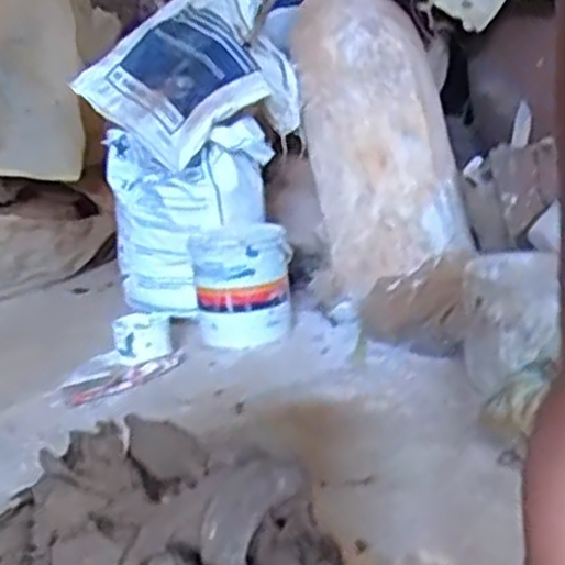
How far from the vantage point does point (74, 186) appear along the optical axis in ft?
6.79

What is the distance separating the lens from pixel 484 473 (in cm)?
101.6

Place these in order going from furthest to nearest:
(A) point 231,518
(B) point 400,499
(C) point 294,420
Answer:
1. (C) point 294,420
2. (B) point 400,499
3. (A) point 231,518

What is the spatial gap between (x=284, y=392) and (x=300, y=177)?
0.55 metres

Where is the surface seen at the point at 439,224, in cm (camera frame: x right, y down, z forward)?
(28.7, -10.6, 162.8)

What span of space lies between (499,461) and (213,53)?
899 millimetres

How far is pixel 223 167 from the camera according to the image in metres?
1.58

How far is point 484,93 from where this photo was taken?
1.79 meters

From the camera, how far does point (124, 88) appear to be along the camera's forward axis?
1698mm

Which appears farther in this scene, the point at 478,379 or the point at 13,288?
the point at 13,288

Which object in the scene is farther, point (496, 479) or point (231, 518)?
point (496, 479)

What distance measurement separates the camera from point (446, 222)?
1635 mm

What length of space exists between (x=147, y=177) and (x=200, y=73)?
0.21 meters

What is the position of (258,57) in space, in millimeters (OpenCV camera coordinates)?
(-45, -419, 1638)

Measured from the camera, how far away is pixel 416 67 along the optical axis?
5.543ft

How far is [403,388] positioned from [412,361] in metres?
0.10

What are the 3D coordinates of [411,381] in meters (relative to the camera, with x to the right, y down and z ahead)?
(0.191, 0.147, 1.309)

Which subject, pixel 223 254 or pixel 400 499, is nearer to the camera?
pixel 400 499

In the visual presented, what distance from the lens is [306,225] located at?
175.4cm

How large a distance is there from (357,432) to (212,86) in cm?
70.4

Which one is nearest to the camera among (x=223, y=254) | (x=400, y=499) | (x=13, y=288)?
(x=400, y=499)

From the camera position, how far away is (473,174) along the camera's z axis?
5.517 ft

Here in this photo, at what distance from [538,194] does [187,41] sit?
2.259ft
